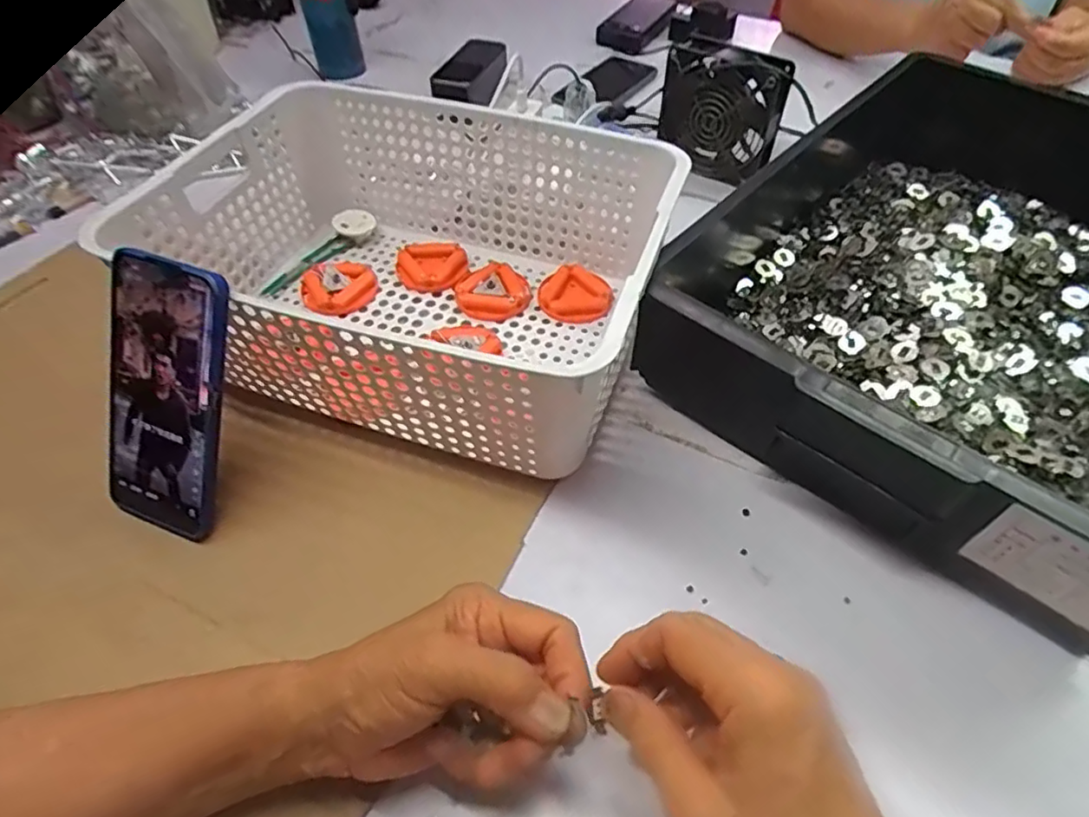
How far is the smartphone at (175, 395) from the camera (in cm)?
36.6
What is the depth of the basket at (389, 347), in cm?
47.4
